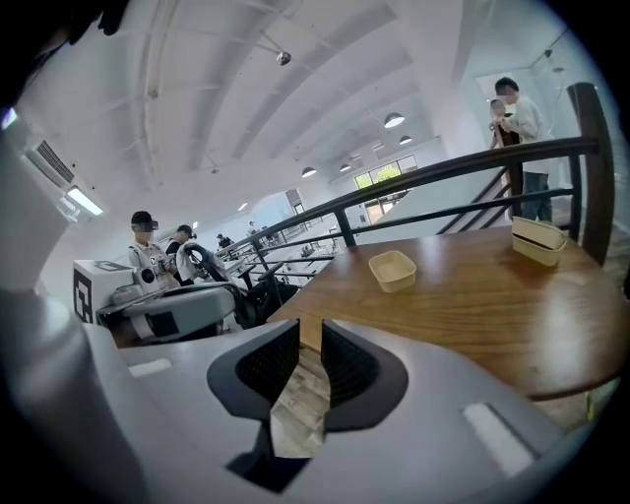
Prompt: Which one's further back, the dark railing @ (444, 173) or pixel (203, 184)?
Response: pixel (203, 184)

Prompt: whether pixel (428, 136) is farther from the viewer than pixel (449, 223)
Yes or no?
Response: yes

